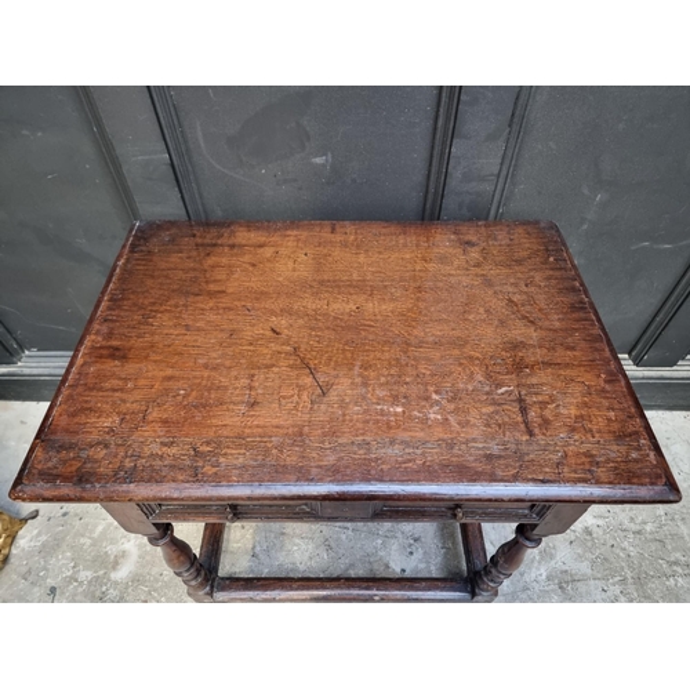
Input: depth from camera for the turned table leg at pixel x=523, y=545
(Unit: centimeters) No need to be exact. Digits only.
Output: 110
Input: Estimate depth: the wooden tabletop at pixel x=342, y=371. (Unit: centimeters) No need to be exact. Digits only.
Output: 94
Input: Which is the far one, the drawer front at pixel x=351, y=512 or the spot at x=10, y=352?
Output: spot at x=10, y=352
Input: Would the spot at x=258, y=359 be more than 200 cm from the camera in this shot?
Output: nope
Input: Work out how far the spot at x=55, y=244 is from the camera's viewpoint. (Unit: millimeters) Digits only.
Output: 1335
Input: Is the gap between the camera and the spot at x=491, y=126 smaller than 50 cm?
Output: nope
